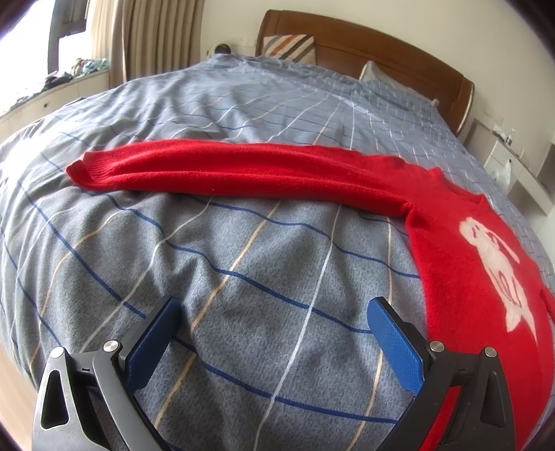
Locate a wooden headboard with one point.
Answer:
(366, 41)

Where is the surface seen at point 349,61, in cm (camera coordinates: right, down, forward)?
(53.2, -120.2, 125.2)

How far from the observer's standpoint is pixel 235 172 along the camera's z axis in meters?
0.173

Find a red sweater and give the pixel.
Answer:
(468, 269)

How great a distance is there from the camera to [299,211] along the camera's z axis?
0.162m

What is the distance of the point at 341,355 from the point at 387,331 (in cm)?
2.8

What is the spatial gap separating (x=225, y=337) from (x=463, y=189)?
458 millimetres

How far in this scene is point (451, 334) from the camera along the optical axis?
0.099m

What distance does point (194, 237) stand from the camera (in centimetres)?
13.3

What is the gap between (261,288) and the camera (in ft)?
0.374

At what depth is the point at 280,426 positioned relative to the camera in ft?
0.227

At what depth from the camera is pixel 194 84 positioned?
45.6 cm

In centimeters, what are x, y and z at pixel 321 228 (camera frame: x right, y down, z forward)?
(3.1, 0.2, 15.4)

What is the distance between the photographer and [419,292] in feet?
0.424

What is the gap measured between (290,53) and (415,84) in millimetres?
948

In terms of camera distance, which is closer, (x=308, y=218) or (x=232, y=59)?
(x=308, y=218)

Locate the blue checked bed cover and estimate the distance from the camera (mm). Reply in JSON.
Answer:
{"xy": [240, 276], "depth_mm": 116}

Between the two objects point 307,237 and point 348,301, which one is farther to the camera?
point 307,237

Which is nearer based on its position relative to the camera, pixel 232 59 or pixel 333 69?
pixel 232 59

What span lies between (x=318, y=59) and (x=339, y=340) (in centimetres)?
182.5
